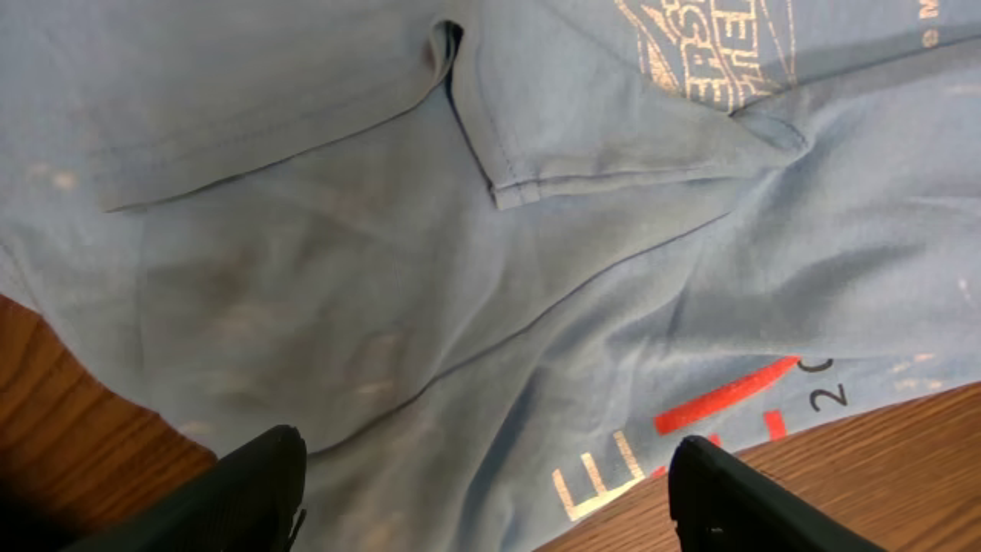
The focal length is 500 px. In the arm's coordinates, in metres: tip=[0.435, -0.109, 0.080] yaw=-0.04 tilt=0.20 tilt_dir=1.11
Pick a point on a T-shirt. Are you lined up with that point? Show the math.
T-shirt: at (621, 250)
Where the gripper would land: (469, 305)
Error right in the image ≈ 0.055 m
Error up in the image ≈ 0.019 m
Image right, in the arm's axes = (cos(yaw), sin(yaw)) = (cos(-0.04), sin(-0.04)) = (0.999, -0.040)
Image up, in the arm's axes = (-sin(yaw), cos(yaw)) = (0.040, 0.999)
Move = error right · image right + error up · image up = 0.055 · (0.999, -0.040) + 0.019 · (0.040, 0.999) = (0.056, 0.017) m
Target = tip + move = (0.435, -0.109) + (0.056, 0.017) = (0.491, -0.092) m
Distance to move = √(0.056² + 0.017²) = 0.059 m
Lined up (within 0.02 m)? 0.059 ≥ 0.02, so no
